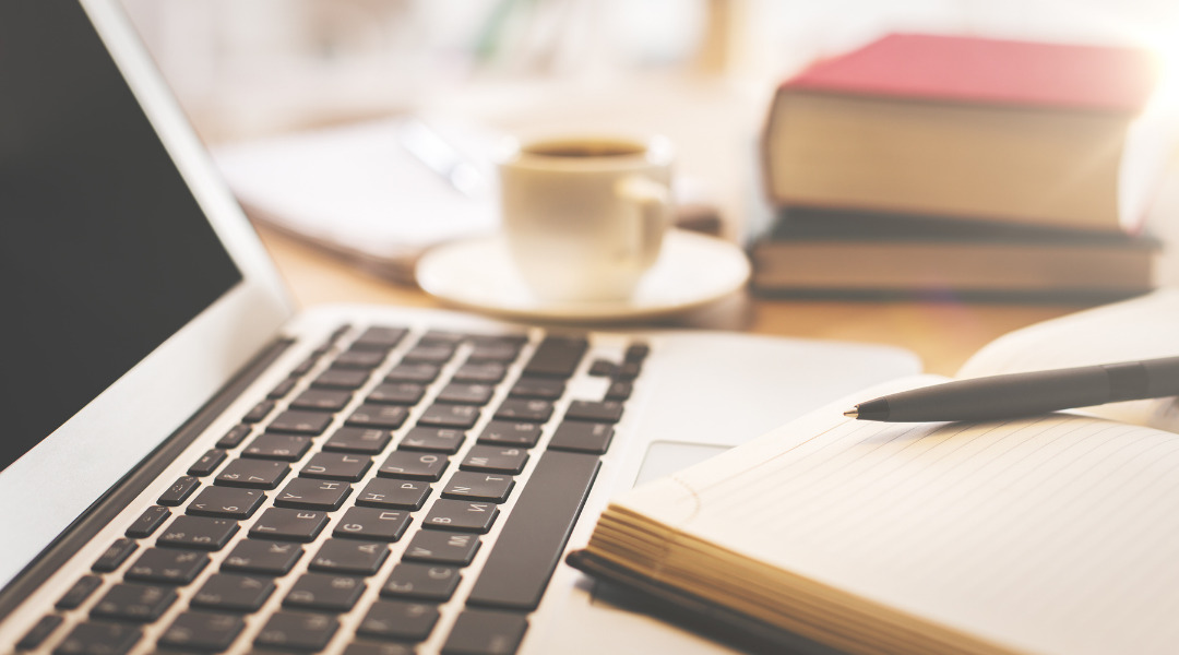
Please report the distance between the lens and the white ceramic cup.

0.482 m.

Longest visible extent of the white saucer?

0.141 m.

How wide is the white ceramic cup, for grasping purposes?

0.074 m.

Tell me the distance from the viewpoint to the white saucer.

0.511 m.

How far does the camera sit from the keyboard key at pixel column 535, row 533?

0.336 m.

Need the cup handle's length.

0.035 m.

